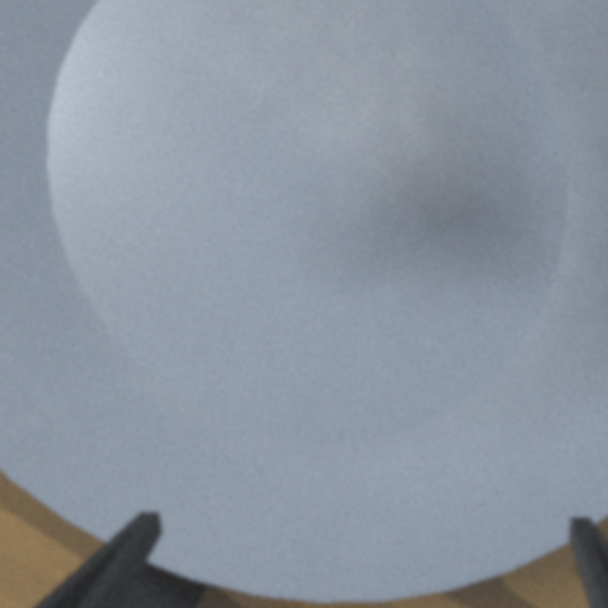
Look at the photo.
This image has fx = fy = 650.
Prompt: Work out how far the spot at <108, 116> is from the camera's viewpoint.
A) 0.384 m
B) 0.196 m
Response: B

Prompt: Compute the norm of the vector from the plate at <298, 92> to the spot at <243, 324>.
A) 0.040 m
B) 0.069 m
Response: B

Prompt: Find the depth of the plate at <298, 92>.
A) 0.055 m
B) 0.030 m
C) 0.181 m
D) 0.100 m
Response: C

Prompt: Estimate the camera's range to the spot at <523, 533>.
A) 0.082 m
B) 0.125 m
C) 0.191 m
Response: C

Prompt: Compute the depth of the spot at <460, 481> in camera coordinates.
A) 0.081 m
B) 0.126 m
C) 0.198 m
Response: C

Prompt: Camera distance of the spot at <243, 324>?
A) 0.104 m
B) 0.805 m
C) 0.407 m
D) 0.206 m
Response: D

